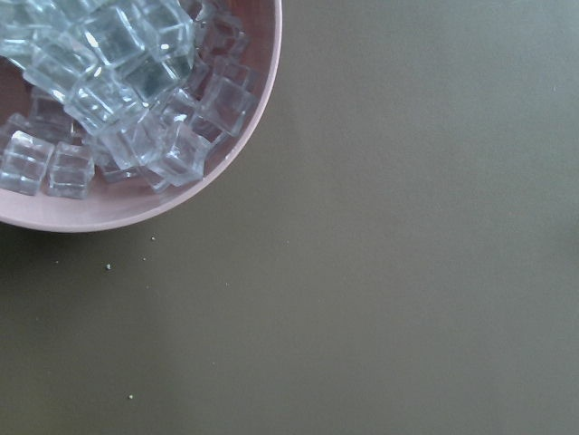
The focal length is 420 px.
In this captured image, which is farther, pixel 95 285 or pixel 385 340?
pixel 385 340

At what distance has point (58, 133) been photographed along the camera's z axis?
9.12 inches

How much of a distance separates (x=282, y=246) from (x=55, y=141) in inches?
6.28

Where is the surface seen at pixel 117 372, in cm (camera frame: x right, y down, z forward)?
(-12.8, 11.5, 30.9)

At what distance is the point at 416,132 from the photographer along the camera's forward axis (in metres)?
0.31

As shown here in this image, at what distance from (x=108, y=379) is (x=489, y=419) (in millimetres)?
304

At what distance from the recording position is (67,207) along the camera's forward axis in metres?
0.22

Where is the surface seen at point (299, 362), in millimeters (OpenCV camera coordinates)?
(7, 112, 322)

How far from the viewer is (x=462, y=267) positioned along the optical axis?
324 mm

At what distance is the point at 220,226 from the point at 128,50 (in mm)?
137

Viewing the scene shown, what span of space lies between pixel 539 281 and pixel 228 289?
245 millimetres

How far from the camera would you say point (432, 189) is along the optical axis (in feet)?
1.03

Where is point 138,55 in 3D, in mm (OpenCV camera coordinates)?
(-73, -77, 201)

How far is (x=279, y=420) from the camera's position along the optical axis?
1.072ft

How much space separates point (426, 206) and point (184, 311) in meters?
0.20

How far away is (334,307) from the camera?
0.32m

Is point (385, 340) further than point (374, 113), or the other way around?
point (385, 340)

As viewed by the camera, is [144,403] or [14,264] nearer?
[14,264]

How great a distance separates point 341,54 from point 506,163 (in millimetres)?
149

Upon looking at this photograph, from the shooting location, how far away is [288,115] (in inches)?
11.67

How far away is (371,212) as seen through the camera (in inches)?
12.27
